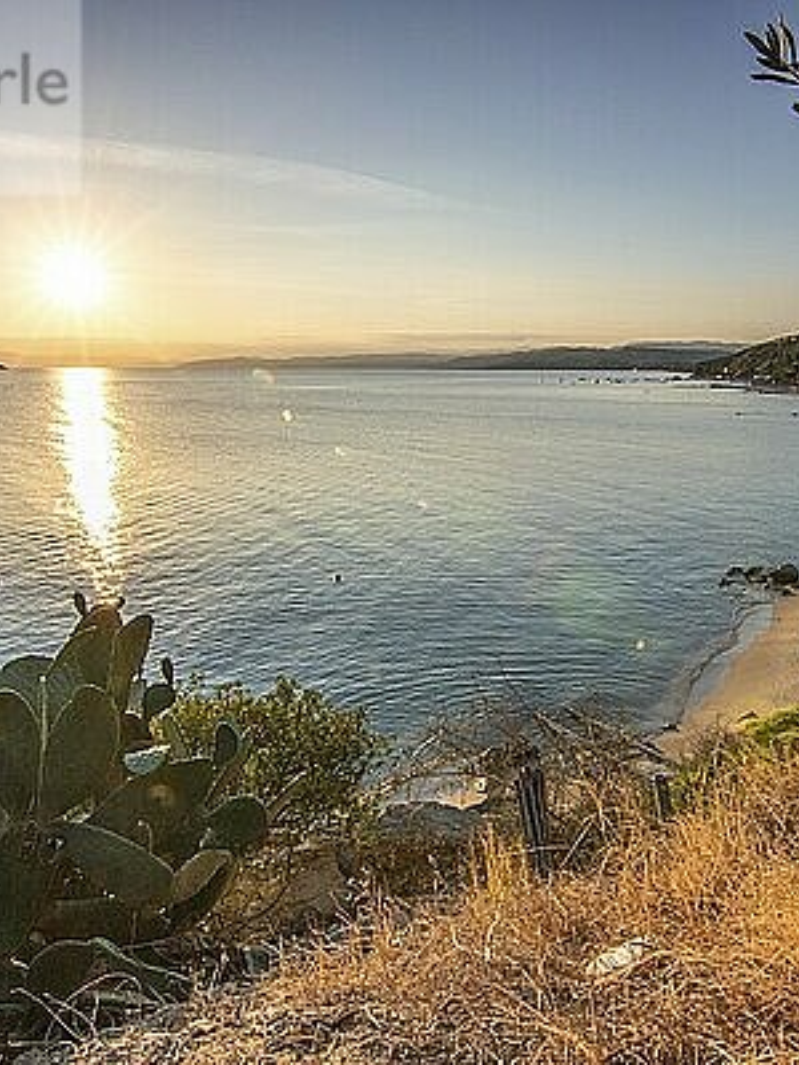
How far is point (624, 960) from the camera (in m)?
3.447
